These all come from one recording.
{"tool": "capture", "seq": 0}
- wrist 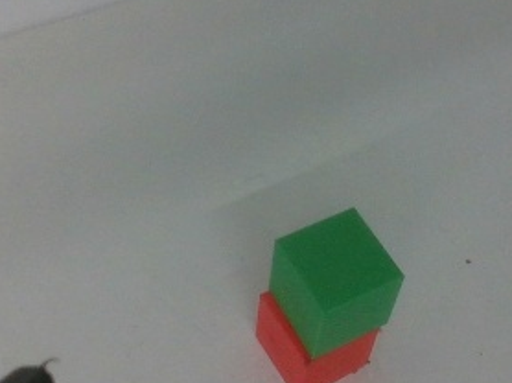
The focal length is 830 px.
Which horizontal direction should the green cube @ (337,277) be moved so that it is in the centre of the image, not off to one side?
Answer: Left
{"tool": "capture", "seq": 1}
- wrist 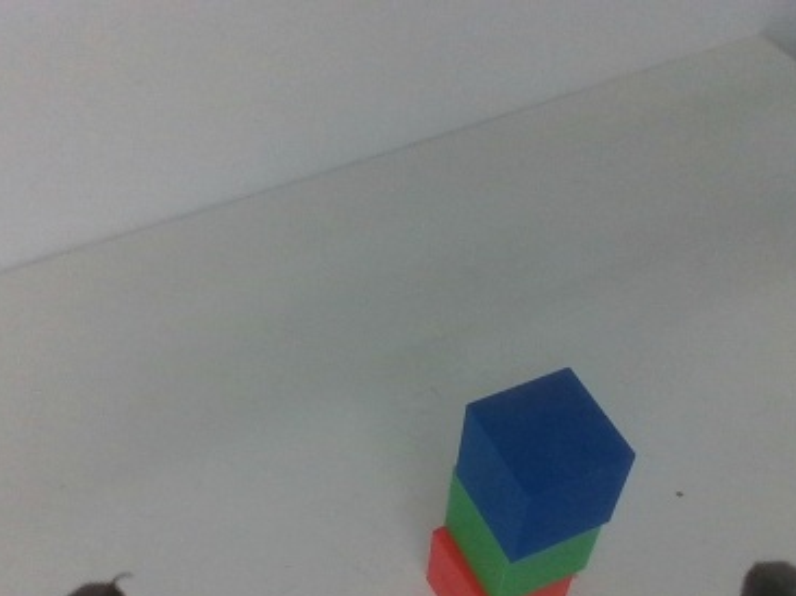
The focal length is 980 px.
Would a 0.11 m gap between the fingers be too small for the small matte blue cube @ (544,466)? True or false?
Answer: False
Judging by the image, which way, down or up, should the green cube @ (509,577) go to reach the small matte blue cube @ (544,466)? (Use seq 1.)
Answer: Up
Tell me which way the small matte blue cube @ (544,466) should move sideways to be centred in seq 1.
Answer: Left
